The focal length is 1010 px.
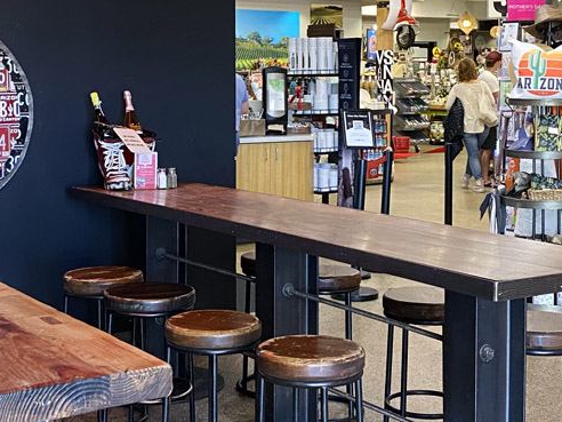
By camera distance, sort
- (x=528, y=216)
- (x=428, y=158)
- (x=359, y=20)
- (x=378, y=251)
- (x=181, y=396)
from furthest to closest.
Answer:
(x=359, y=20) > (x=428, y=158) > (x=528, y=216) > (x=181, y=396) > (x=378, y=251)

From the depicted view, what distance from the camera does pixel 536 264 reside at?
2.81 m

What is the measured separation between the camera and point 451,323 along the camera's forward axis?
293cm

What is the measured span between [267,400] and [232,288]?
1.93 m

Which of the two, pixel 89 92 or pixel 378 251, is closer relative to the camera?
pixel 378 251

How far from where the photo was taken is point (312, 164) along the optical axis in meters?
9.25

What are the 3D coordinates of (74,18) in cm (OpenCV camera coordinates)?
(-98, -91, 472)

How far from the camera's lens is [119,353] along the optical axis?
1940mm

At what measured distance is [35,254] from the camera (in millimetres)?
4749

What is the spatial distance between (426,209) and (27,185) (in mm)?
6484

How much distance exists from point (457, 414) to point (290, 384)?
1.62 ft

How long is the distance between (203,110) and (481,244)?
237 centimetres

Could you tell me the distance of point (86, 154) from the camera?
4833 millimetres

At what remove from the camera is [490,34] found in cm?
2133

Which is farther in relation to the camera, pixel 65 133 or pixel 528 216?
pixel 528 216

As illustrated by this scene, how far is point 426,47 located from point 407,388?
21.0 m

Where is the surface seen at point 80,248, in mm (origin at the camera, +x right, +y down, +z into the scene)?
(-967, 179, 4870)

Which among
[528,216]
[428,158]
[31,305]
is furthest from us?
[428,158]

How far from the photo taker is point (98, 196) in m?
4.51

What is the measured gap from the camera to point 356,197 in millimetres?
7357

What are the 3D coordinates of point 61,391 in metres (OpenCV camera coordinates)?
(-0.38, 0.31, 1.76)

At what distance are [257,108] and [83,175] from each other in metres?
4.74

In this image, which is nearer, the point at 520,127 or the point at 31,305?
the point at 31,305
